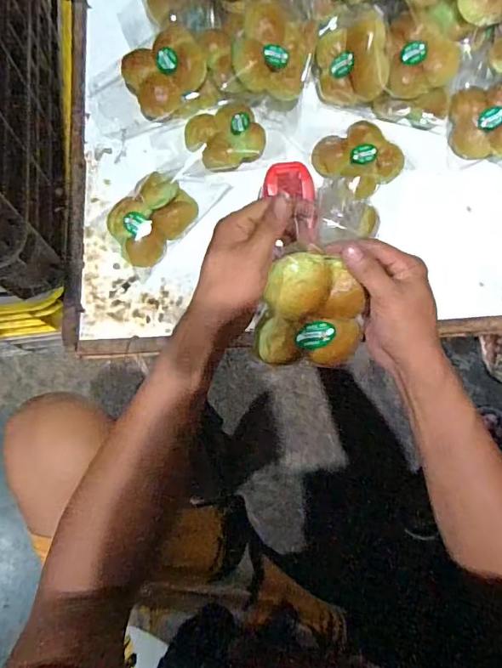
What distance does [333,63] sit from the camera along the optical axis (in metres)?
0.71

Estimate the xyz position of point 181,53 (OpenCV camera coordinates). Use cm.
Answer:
(-9.8, -39.7, 69.5)

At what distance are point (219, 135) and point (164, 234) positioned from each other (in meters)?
0.17

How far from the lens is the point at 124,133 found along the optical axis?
29.72 inches

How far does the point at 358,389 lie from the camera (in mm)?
921

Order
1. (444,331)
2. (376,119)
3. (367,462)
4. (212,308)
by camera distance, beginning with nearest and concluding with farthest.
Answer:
1. (212,308)
2. (444,331)
3. (376,119)
4. (367,462)

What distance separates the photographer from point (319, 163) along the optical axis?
730 millimetres

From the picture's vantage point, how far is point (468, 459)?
16.19 inches

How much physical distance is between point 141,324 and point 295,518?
45.4 cm

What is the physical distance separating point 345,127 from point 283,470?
58.9 cm

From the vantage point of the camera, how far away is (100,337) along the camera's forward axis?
68.3 cm

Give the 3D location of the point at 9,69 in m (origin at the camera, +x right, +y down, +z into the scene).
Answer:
(-0.292, -0.321, 0.597)

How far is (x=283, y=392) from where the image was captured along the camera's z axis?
0.93 meters

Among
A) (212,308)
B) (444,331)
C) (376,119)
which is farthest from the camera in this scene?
(376,119)

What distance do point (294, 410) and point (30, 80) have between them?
26.21 inches

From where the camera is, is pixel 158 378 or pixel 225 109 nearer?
pixel 158 378

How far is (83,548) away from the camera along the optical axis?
369mm

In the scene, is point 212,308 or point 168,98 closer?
point 212,308

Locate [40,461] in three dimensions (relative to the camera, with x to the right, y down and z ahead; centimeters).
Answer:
(-18.4, 11.2, 42.9)

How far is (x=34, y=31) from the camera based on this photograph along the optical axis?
68.8 centimetres

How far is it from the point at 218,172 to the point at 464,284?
394 millimetres

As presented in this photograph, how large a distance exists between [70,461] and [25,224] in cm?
31.0

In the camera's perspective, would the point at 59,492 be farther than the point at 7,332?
No
